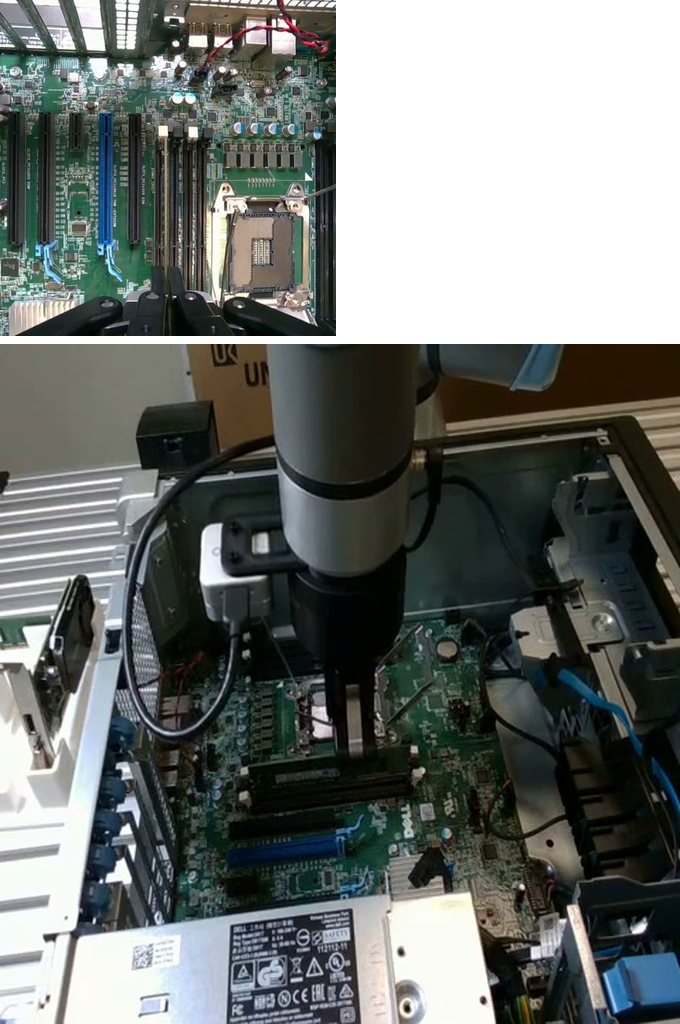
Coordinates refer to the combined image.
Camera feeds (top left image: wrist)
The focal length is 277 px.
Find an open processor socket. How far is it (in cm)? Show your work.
Position in the image: (265, 246)
Endpoints: (259, 197), (259, 296)
Apparent size = 296 - 197 = 99 px
Actual size: about 7.5 cm
Depth = focal length * actual size / apparent size = 277 * 7.5 / 99 = 21.0 cm
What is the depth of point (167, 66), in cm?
20.5
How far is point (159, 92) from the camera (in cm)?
20.4
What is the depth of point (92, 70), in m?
0.200
